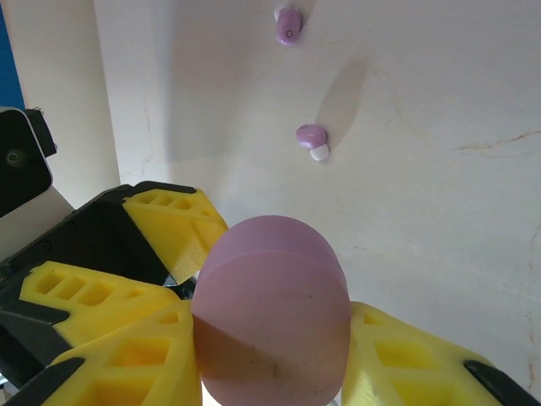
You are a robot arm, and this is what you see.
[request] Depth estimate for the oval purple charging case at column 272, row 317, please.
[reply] I'd estimate 0.077 m.
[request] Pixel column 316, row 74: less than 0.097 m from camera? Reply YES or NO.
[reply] NO.
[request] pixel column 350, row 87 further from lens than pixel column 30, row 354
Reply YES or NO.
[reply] YES.
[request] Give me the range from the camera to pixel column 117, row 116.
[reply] Close to 0.596 m.
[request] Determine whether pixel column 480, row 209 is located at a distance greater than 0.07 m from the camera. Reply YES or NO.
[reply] YES.
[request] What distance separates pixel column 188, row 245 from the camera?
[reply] Looks like 0.174 m.
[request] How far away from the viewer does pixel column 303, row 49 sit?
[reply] Looks like 0.220 m.
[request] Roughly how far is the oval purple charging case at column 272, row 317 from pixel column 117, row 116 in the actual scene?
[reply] It comes to 0.615 m.
